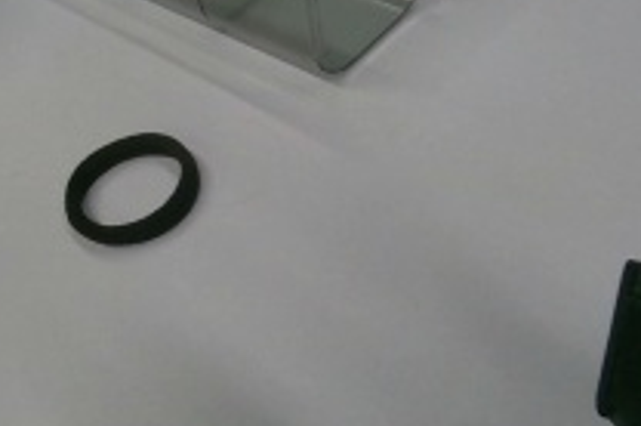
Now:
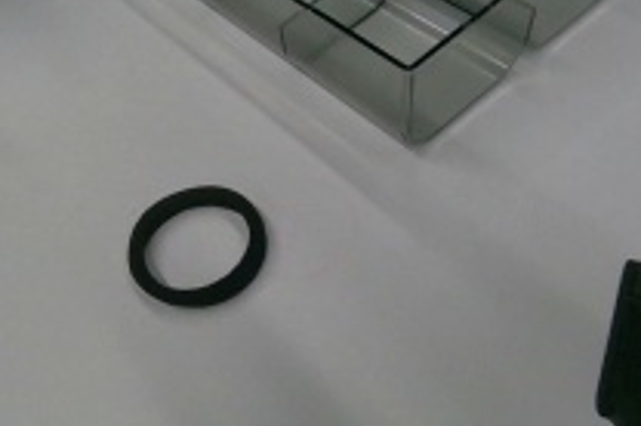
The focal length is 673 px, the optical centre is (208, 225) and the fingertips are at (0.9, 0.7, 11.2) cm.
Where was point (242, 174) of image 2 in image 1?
[172, 123]
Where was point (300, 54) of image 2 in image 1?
[220, 15]
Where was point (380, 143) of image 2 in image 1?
[299, 79]
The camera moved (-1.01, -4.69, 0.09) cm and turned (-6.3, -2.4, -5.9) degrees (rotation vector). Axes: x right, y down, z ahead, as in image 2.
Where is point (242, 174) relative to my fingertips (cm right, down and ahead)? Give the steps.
In image 1: (172, 123)
Lens distortion: small
Without the rotation = (172, 123) rotated by (6.3, 2.4, 5.9) degrees = (214, 44)
Disparity in y = 44 - 174 = -130 px
Pixels from centre = 44 - 225 = -181 px
Depth = (focal length × move down - pixels from centre × move ahead) / disparity = (673 × (-4.69) - (-181) × 0.09) / (-130) = (-3156.37 - (-16.29)) / (-130) = -3140.08 / (-130) = 24.2 cm
Right of the camera = (x - centre x) × depth / focal length = (242 - 208) × 24.2 / 673 = 1.2 cm
Down from the camera = (y - centre y) × depth / focal length = (174 - 225) × 24.2 / 673 = -1.8 cm
From the fingertips = (right, down, depth) - fingertips = (1.2, -1.8, 24.2) - (0.9, 0.7, 11.2) = (0.3, -2.5, 13.0) cm
Between the fingers? no
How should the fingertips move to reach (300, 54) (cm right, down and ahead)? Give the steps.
In image 1: (220, 15)
Lens distortion: small
Without the rotation = (220, 15) rotated by (6.3, 2.4, 5.9) degrees = (276, -66)
Disparity in y = -66 - 54 = -120 px
Pixels from centre = -66 - 225 = -291 px
Depth = (focal length × move down - pixels from centre × move ahead) / disparity = (673 × (-4.69) - (-291) × 0.09) / (-120) = (-3156.37 - (-26.19)) / (-120) = -3130.18 / (-120) = 26.1 cm
Right of the camera = (x - centre x) × depth / focal length = (300 - 208) × 26.1 / 673 = 3.6 cm
Down from the camera = (y - centre y) × depth / focal length = (54 - 225) × 26.1 / 673 = -6.6 cm
From the fingertips = (right, down, depth) - fingertips = (3.6, -6.6, 26.1) - (0.9, 0.7, 11.2) = (2.7, -7.3, 14.9) cm
Between the fingers? no
